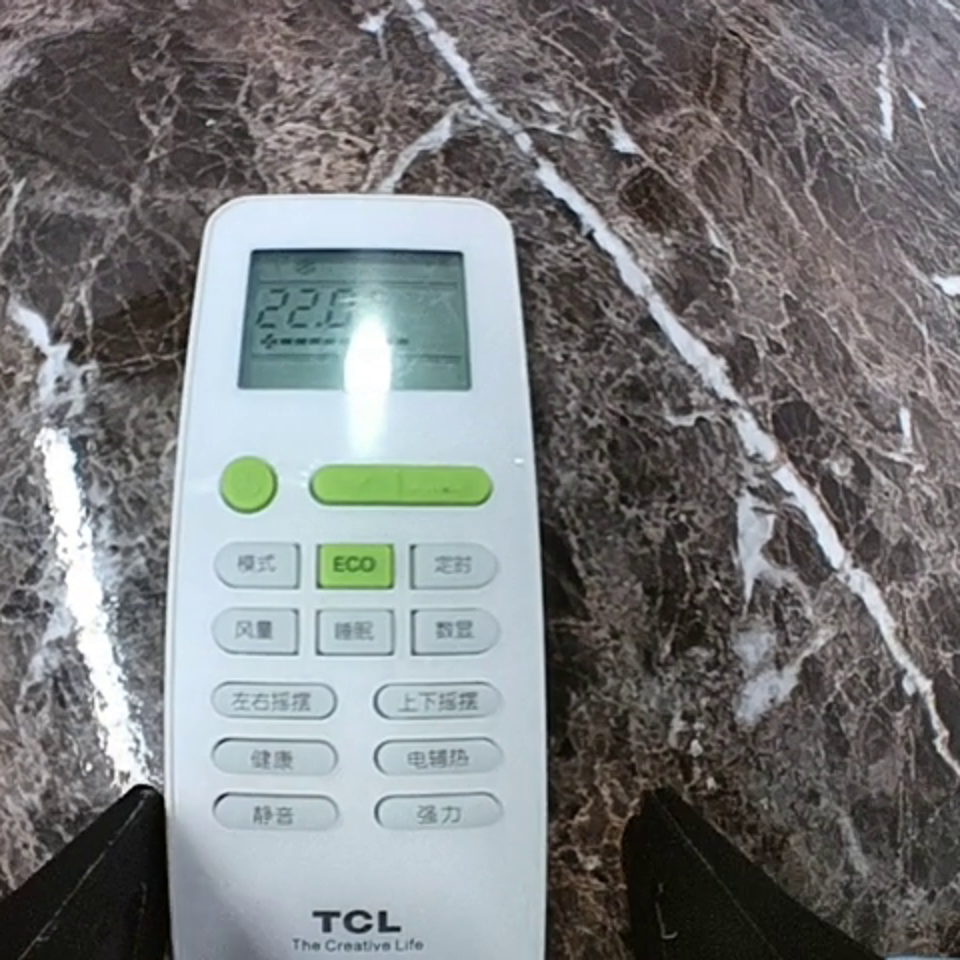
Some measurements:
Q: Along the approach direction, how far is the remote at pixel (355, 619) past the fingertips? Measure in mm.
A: approx. 16 mm
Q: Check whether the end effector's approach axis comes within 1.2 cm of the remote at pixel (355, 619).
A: no
